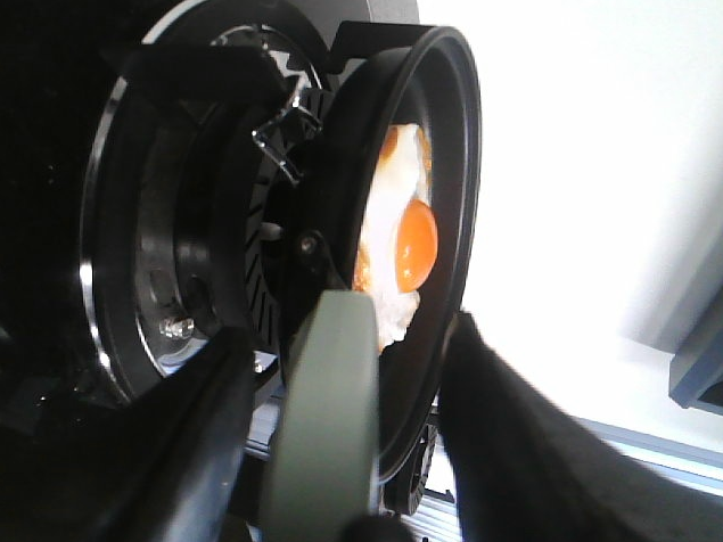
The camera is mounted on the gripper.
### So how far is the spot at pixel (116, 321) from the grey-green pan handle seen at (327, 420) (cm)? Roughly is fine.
Taking depth into account, the spot at pixel (116, 321) and the grey-green pan handle seen at (327, 420) are 12 centimeters apart.

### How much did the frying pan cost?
Can't tell from the photo.

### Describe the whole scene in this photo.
A dark frying pan holding a fried egg sits by a stovetop burner, and the view appears turned on its side. A grey-green handle is in the foreground between two blurry black gripper fingers. The background on the right is mostly pale.

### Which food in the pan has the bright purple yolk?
The egg in the pan has an orange yolk, not a purple one.

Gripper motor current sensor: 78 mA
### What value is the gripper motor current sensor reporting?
78 mA

